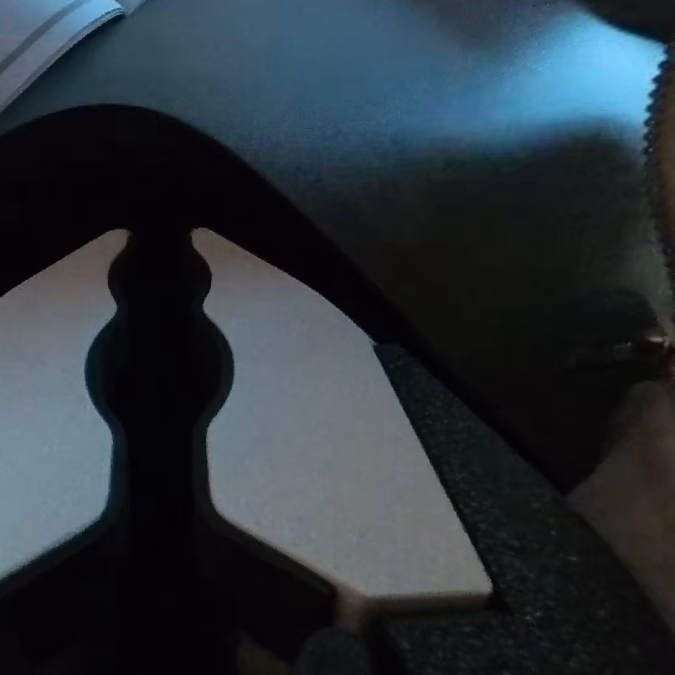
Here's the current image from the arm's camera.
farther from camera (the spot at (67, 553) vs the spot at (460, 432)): The spot at (460, 432)
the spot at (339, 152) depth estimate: 19.9 cm
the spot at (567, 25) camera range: 26.0 cm
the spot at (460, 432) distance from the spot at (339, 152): 12.9 cm
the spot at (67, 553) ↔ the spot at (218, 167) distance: 11.5 cm
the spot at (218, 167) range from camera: 16.1 cm
